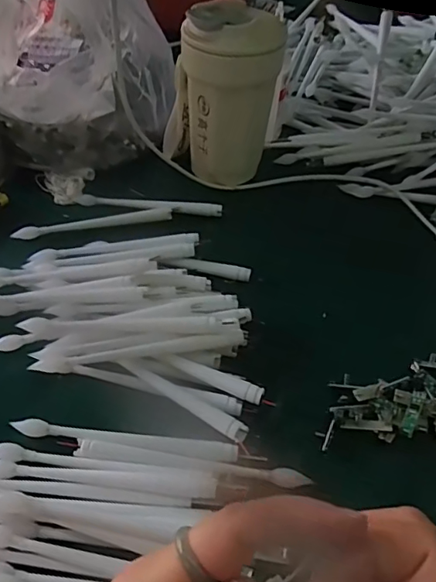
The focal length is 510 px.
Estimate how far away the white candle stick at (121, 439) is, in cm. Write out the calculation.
Edges: (10, 425), (238, 453)
True size ≈ 14.6 cm
Size in pixels = √((238 − 10)² + (453 − 425)²) = 230 px
Distance = focal length × true size ÷ size in pixels = 510 × 14.6 ÷ 230 = 32.4 cm
